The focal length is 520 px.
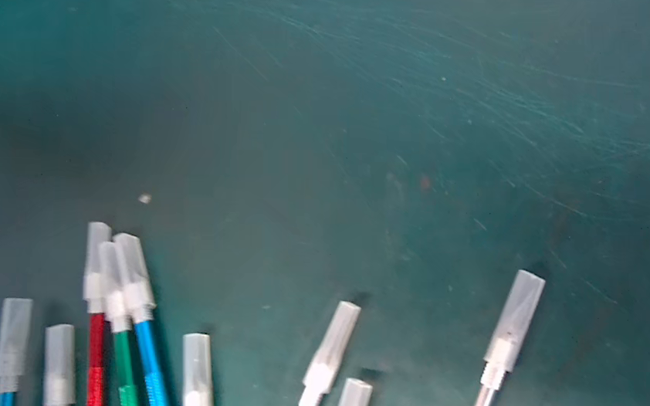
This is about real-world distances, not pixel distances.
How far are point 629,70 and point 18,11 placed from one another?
400 mm

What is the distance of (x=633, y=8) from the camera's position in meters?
0.232

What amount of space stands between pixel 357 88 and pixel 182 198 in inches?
4.48

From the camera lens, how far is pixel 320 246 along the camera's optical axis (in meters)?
0.270

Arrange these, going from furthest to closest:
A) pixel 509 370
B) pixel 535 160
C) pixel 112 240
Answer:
pixel 112 240 → pixel 535 160 → pixel 509 370

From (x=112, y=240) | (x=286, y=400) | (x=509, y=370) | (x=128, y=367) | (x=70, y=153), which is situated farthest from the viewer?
(x=70, y=153)

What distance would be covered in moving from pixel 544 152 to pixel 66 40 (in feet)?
1.044

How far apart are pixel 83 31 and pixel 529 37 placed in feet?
0.941

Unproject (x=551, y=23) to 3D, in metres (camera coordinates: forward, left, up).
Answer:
(0.249, -0.112, 0.082)

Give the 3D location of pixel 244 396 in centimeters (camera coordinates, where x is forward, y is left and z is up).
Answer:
(26.5, 3.8, -9.0)

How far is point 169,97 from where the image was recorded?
0.342 m

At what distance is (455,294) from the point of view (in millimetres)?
232

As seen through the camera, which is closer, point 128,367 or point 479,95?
point 479,95

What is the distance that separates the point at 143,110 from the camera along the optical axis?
348 millimetres

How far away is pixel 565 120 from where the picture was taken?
23.2cm

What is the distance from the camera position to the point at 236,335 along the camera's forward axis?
277mm

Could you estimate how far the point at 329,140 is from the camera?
0.937 ft

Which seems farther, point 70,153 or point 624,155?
point 70,153

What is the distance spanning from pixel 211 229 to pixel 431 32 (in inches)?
6.02

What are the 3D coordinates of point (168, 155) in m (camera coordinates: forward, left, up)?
(0.329, 0.085, 0.023)

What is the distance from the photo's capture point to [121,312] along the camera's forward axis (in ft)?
0.994

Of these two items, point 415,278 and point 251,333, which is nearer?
point 415,278

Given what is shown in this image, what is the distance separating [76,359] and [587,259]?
0.279m
